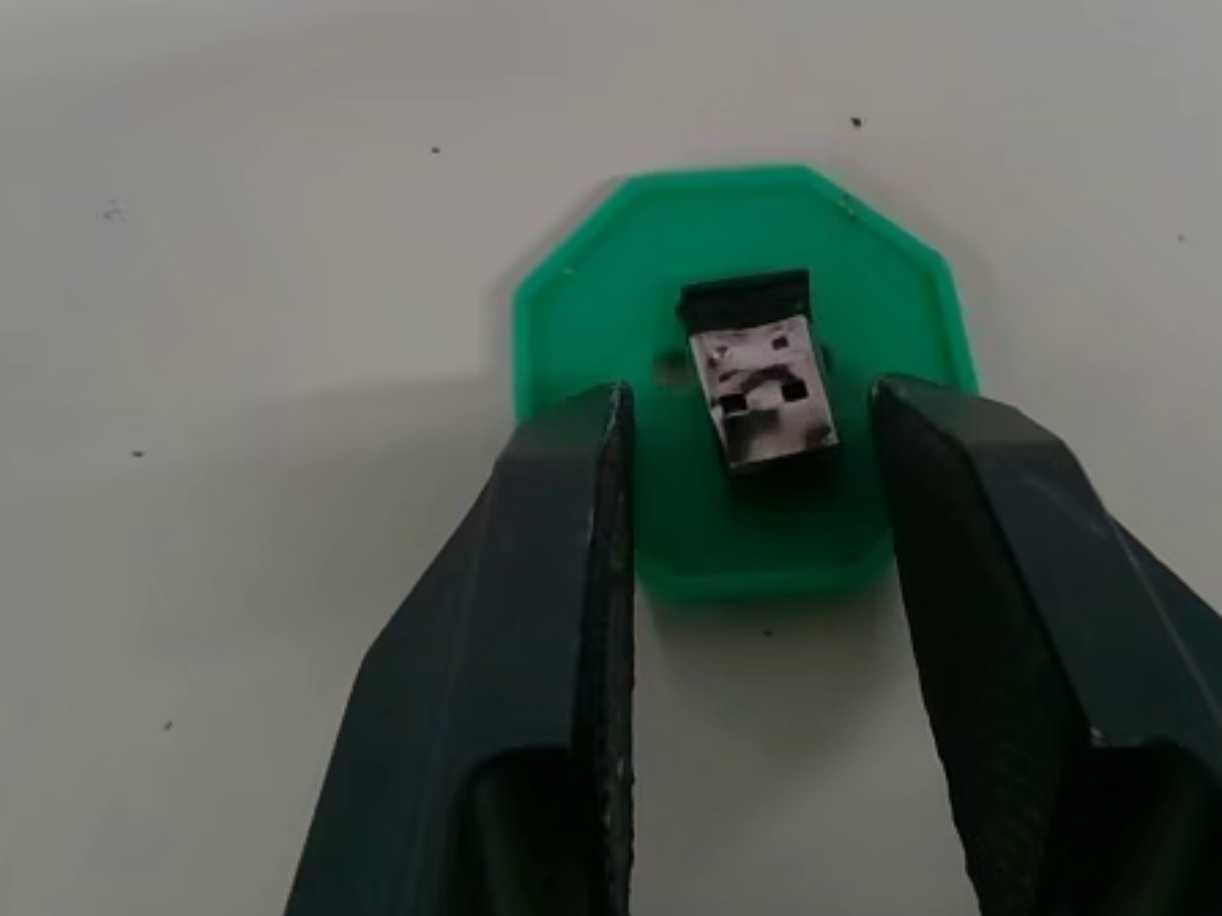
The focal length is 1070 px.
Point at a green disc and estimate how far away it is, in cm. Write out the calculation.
Location: (594, 310)
Endpoints: (518, 400), (970, 365)
Size in the image = sqrt((970 - 518)**2 + (400 - 365)**2) = 453 px
Physical size ~ 4.9 cm
Distance = focal length * physical size / size in the image = 1070 * 4.9 / 453 = 11.6 cm
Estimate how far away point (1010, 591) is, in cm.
6.6
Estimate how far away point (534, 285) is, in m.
0.121
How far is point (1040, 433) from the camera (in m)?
0.077
